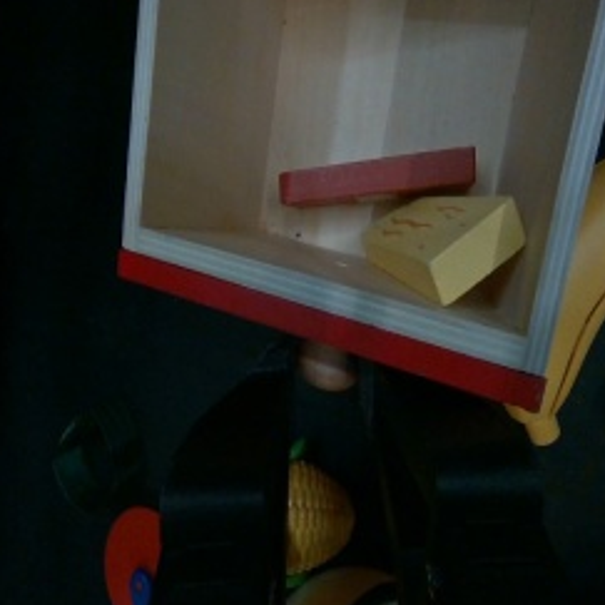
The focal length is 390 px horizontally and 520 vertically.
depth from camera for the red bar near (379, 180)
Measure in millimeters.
133

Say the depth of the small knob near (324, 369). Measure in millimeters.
123

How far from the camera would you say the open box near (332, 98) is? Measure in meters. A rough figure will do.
0.15

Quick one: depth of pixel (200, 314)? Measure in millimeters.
205

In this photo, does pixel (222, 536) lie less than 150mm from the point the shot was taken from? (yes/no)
Yes.

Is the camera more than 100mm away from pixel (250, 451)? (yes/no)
No.

